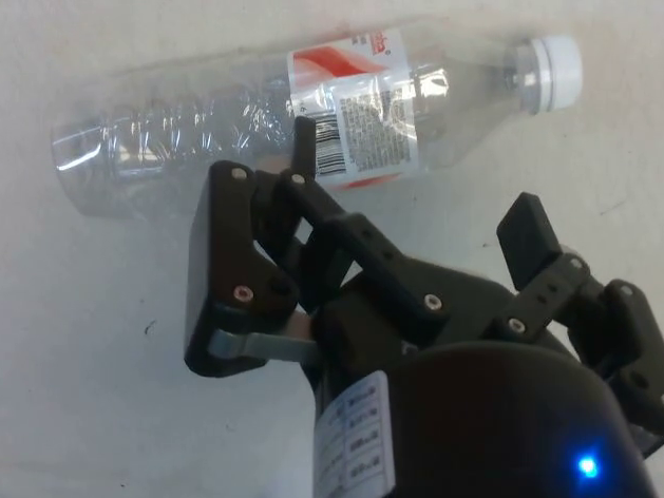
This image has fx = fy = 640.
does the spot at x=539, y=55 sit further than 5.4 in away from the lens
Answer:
Yes
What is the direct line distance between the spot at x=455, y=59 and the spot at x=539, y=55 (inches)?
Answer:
About 1.5 in
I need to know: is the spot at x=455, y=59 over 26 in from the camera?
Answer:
No
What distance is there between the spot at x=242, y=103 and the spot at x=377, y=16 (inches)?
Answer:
About 3.2 in
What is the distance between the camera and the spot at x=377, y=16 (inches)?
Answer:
About 11.7 in
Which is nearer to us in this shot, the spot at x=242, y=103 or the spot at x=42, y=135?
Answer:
The spot at x=242, y=103
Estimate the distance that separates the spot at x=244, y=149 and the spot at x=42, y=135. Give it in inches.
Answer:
About 4.9 in
